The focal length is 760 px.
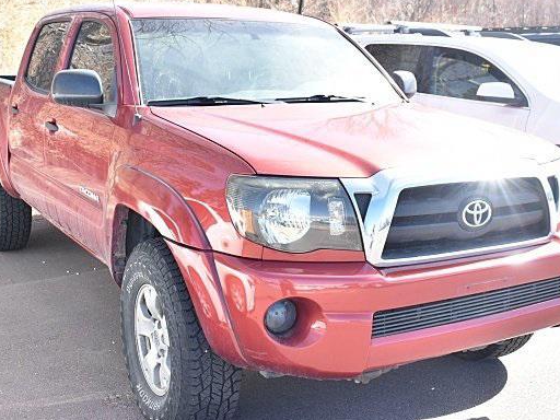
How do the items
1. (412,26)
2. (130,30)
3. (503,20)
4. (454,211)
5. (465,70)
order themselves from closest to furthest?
(454,211)
(130,30)
(465,70)
(412,26)
(503,20)

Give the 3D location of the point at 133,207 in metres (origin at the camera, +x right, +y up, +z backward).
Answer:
(-0.61, 0.01, -3.21)

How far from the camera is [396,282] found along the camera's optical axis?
105 inches

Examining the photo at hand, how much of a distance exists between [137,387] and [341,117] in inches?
59.2

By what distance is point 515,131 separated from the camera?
142 inches

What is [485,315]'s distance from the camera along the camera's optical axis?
9.58 ft

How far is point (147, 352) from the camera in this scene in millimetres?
3285

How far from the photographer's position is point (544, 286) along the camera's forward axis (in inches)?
122

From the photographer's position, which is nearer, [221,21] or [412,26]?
[221,21]

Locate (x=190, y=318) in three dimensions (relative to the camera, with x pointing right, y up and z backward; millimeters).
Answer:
(-337, -412, -2888)

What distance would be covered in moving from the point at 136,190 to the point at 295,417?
1208 millimetres

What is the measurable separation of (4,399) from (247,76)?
6.36 ft

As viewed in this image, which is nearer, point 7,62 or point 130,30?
point 130,30

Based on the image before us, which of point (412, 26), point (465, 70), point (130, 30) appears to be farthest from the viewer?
point (412, 26)

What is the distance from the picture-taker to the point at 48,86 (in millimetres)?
4643

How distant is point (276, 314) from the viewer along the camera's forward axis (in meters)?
2.66

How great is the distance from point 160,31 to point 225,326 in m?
1.86

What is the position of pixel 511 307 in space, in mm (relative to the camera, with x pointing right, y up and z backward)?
(903, -382, -2991)

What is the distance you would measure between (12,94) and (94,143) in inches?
67.2

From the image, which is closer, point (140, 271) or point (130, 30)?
point (140, 271)

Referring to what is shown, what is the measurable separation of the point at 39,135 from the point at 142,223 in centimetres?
144

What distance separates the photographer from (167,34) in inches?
154

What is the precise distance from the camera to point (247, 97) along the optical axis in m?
3.74
